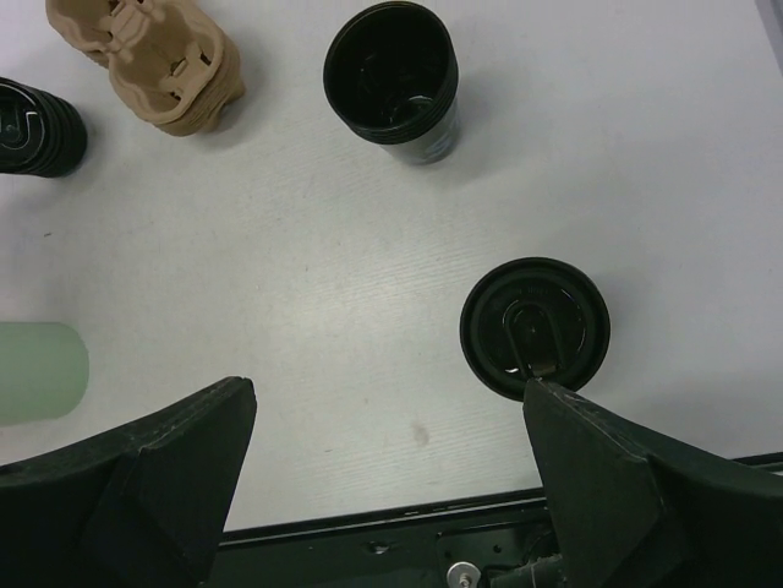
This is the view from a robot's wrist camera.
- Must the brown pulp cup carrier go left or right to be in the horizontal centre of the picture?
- Right.
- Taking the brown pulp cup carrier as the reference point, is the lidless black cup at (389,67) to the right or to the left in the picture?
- Right.
